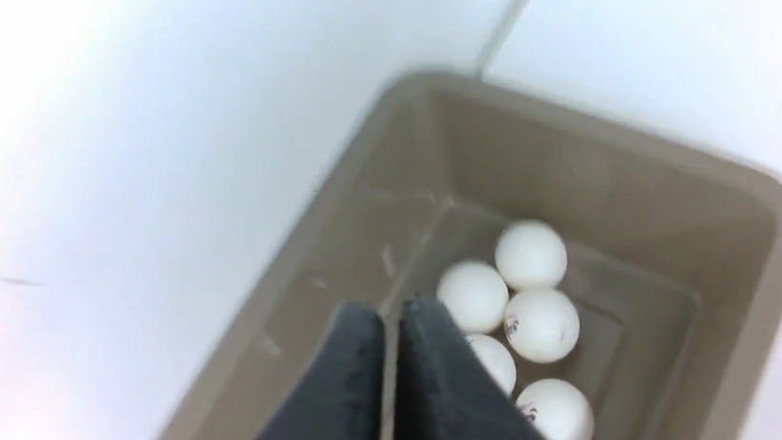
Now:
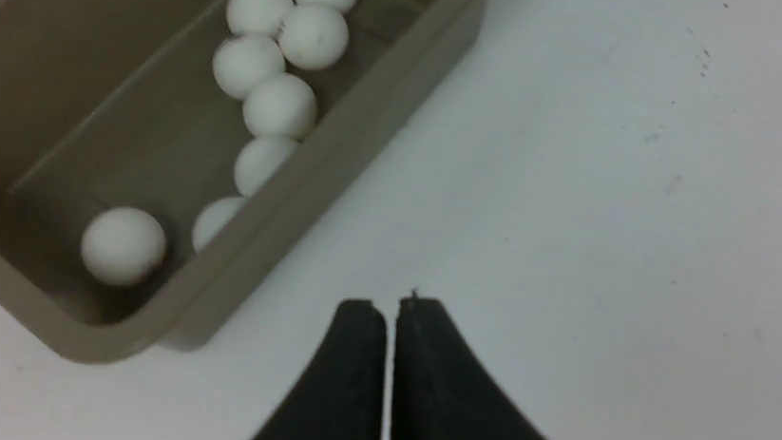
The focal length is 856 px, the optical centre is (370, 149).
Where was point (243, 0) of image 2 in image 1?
[450, 281]
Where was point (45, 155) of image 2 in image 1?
out of view
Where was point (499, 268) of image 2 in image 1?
out of view
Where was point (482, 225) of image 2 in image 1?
out of view
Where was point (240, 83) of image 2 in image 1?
hidden
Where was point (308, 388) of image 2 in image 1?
on the gripper
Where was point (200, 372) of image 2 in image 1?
out of view
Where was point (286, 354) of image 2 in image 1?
out of view
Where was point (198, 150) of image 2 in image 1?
out of view
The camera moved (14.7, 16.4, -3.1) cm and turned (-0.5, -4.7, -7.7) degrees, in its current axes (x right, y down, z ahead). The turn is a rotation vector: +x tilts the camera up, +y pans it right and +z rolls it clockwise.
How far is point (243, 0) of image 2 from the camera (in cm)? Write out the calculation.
Match in image 1: (450, 281)
Lens distortion: small
Without the rotation = (450, 281) rotated by (0.5, 4.7, 7.7) degrees = (503, 289)
Shift in y = 289 - 0 = 289 px
Pixels from centre = 289 - 149 = 140 px
Depth = (focal length * move down - pixels from centre * move ahead) / shift = (856 * 16.4 - 140 * (-3.1)) / 289 = (14038.4 - (-434)) / 289 = 14472.4 / 289 = 50.1 cm
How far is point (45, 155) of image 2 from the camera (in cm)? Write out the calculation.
Match in image 1: out of view, so can't triangulate
Estimated depth: about 48.5 cm
